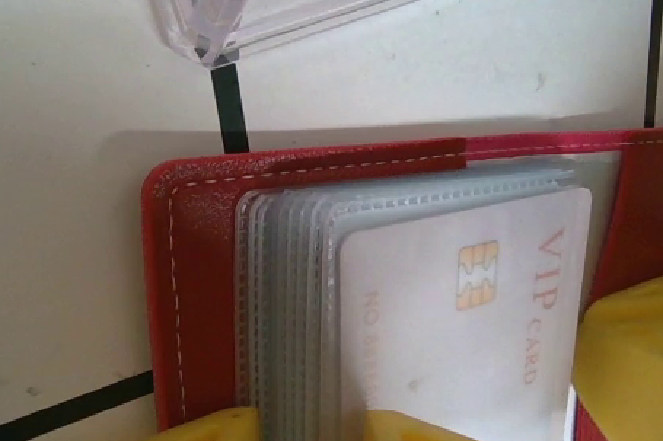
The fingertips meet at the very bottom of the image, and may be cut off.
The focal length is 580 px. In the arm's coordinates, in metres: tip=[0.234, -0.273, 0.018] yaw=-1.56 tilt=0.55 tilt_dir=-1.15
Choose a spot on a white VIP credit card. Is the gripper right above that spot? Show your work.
White VIP credit card: pixel (464, 312)
Where the gripper would land: (310, 437)
Error right in the image ≈ 0.025 m
Error up in the image ≈ 0.019 m
Image right, in the arm's axes = (cos(yaw), sin(yaw)) = (cos(-1.56), sin(-1.56)) = (0.011, -1.000)
Image up, in the arm's axes = (-sin(yaw), cos(yaw)) = (1.000, 0.011)
Move = error right · image right + error up · image up = 0.025 · (0.011, -1.000) + 0.019 · (1.000, 0.011) = (0.019, -0.025) m
Target = tip + move = (0.234, -0.273) + (0.019, -0.025) = (0.253, -0.298) m
Length of the move = √(0.019² + (-0.025)²) = 0.031 m
Lined up (within 0.02 m)? 0.031 ≥ 0.02, so no
